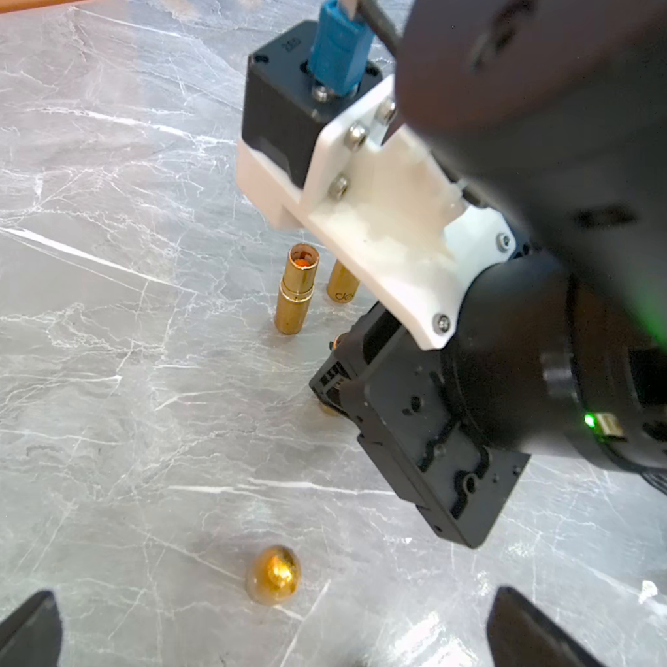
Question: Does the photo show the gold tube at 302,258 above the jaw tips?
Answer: yes

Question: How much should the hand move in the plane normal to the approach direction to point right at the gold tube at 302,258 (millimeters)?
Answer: right: 13 / up: 29

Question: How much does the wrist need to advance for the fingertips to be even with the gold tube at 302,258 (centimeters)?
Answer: 16.7

